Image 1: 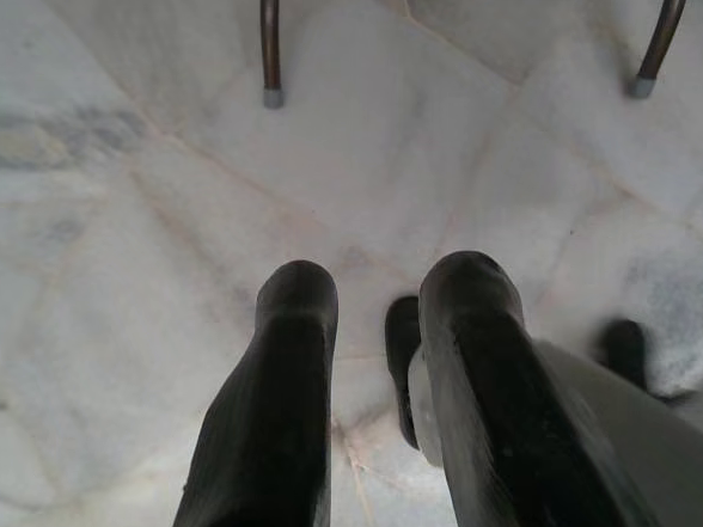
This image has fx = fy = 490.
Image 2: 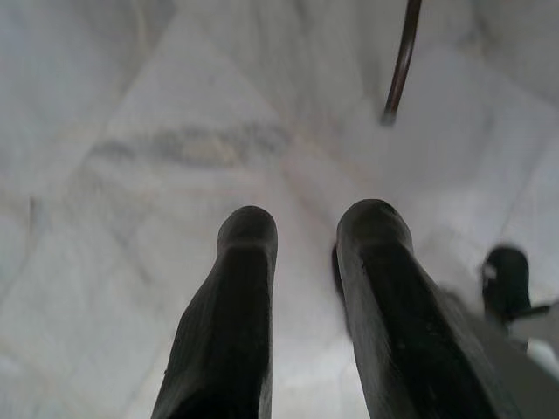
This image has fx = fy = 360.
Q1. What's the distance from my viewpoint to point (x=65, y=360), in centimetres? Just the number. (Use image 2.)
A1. 61

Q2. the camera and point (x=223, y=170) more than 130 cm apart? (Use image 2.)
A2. no

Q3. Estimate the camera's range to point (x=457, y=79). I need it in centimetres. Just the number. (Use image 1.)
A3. 59

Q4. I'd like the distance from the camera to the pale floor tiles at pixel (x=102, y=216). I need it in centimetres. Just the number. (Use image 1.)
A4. 59

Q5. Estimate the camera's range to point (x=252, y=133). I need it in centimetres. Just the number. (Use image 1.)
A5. 58

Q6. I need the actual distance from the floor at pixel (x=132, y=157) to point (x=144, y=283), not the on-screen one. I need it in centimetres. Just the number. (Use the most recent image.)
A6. 21

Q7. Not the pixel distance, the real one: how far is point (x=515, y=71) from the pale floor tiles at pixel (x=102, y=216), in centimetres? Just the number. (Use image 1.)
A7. 52

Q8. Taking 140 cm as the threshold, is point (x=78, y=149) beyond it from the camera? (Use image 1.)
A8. no

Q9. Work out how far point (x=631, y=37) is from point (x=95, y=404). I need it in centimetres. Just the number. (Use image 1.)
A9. 79

